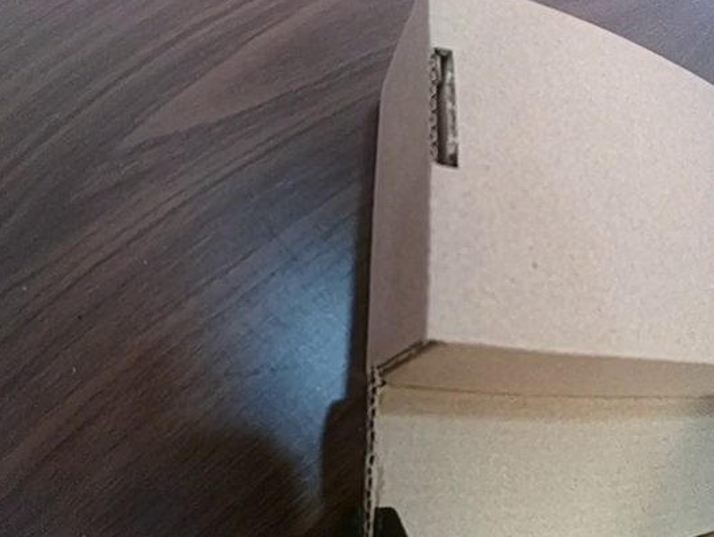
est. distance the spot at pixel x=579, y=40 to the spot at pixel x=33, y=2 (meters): 0.205
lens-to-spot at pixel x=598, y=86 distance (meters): 0.096
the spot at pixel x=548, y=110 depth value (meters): 0.088
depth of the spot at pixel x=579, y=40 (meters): 0.099
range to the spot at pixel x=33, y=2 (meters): 0.137
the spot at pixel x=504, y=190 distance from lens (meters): 0.080
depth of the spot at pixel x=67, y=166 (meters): 0.117
